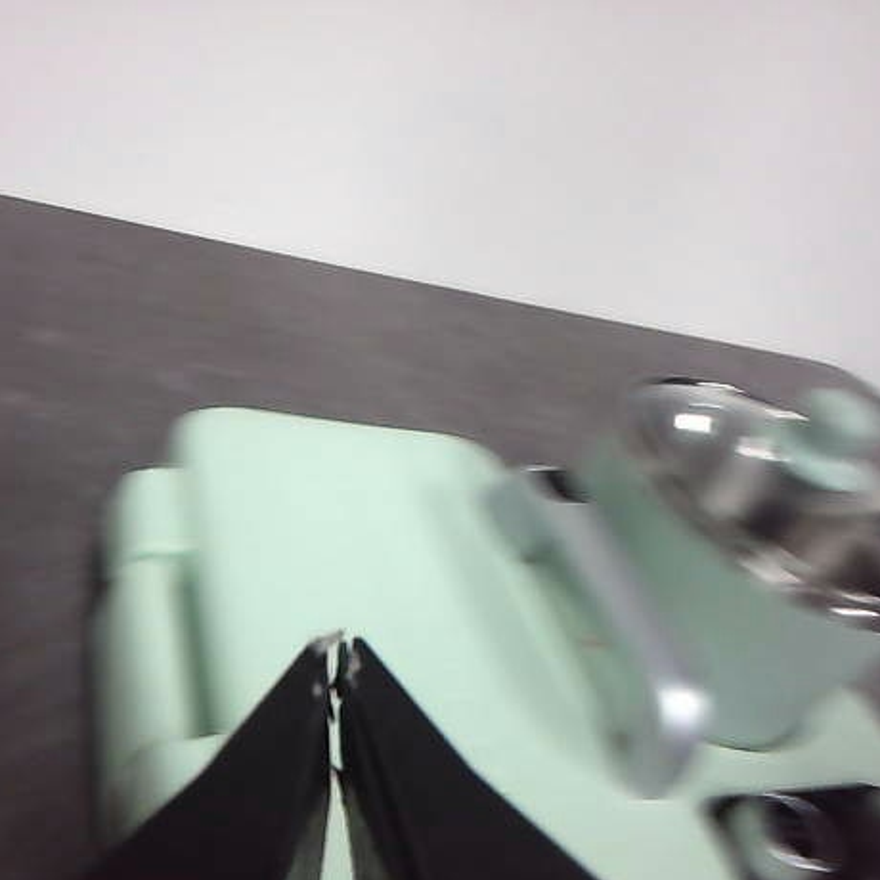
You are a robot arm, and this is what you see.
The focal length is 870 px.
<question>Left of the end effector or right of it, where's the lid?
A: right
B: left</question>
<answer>A: right</answer>
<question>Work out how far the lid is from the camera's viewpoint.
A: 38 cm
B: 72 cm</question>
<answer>A: 38 cm</answer>
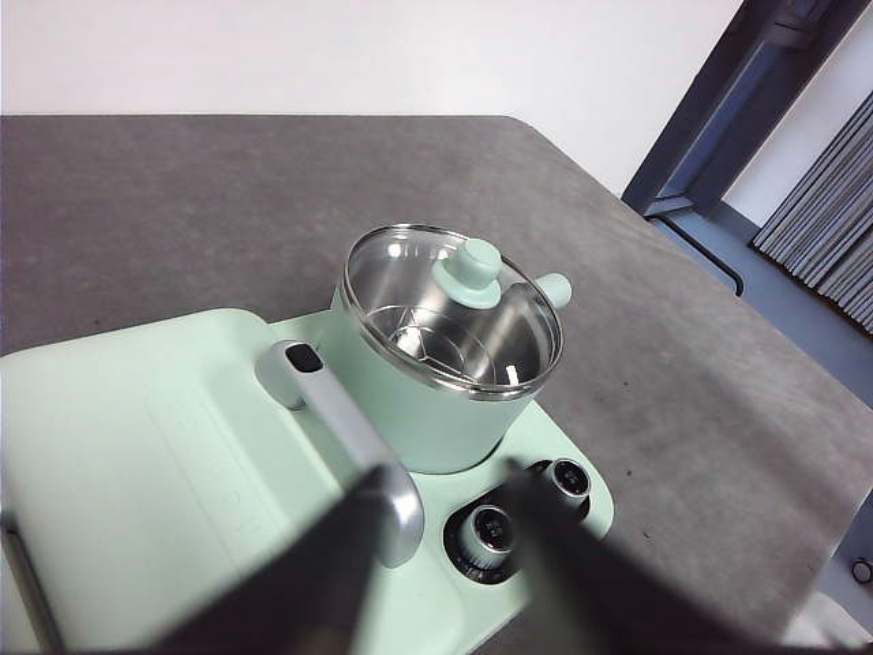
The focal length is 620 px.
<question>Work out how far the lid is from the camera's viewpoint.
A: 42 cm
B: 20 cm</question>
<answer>A: 42 cm</answer>
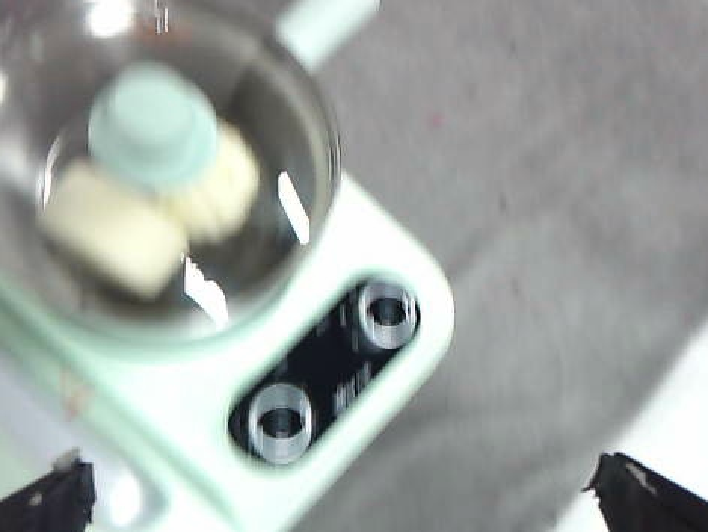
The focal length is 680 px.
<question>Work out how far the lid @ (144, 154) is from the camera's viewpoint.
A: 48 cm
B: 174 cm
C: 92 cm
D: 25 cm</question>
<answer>D: 25 cm</answer>
